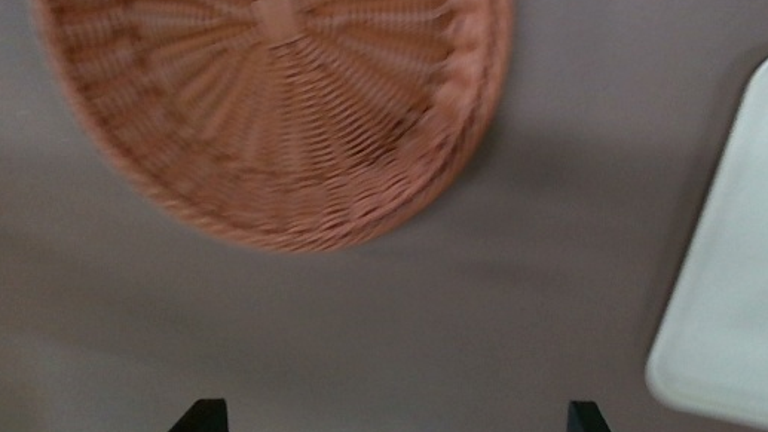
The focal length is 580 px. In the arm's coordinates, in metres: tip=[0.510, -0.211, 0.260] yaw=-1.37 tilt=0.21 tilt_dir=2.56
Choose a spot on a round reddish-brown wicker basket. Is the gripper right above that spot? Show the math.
Round reddish-brown wicker basket: pixel (278, 33)
Going straight down, the gripper lands at: (479, 184)
Error right in the image ≈ -0.130 m
Error up in the image ≈ 0.103 m
Image right, in the arm's axes = (cos(yaw), sin(yaw)) = (cos(-1.37), sin(-1.37)) = (0.199, -0.980)
Image up, in the arm's axes = (-sin(yaw), cos(yaw)) = (0.980, 0.199)
Move = error right × image right + error up × image up = -0.130 × (0.199, -0.980) + 0.103 × (0.980, 0.199) = (0.075, 0.148) m
New position = tip + move = (0.510, -0.211) + (0.075, 0.148) = (0.585, -0.063) m
Length of the move = √(0.075² + 0.148²) = 0.166 m
Lined up (within 0.02 m)? 0.166 ≥ 0.02, so no
